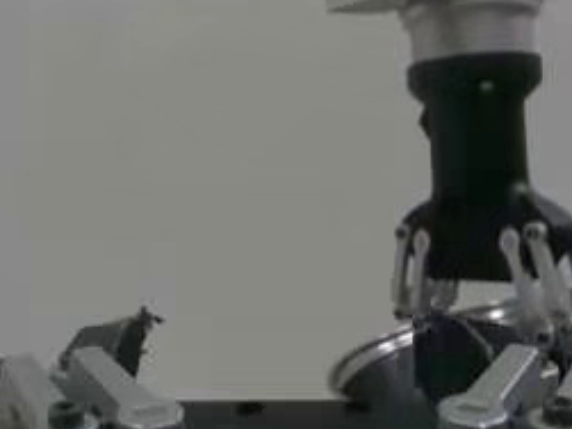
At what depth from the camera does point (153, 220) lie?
702 mm

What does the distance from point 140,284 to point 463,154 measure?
40.5 cm

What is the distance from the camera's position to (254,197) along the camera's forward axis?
0.722 metres

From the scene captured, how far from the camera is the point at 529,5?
358mm

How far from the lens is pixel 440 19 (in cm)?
35.9

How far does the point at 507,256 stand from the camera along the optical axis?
0.370 metres

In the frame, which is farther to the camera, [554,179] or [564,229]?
[554,179]

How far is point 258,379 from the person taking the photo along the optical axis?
2.386 feet

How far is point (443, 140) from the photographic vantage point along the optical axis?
0.383 meters

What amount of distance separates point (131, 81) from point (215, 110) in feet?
0.276

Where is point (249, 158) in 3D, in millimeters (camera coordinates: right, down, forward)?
(-36, -54, 720)

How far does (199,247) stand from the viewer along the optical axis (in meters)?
0.712

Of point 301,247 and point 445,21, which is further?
point 301,247

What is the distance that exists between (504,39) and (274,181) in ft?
1.278

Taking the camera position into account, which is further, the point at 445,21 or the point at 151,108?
the point at 151,108

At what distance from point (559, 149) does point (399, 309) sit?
457mm

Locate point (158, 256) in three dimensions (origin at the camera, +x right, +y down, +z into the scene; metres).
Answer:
(-0.120, 0.039, 0.704)

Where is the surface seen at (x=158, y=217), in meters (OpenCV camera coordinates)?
(-0.120, 0.002, 0.703)

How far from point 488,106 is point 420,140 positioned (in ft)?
1.285

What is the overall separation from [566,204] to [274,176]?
1.022 ft

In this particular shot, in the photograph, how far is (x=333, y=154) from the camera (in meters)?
0.738
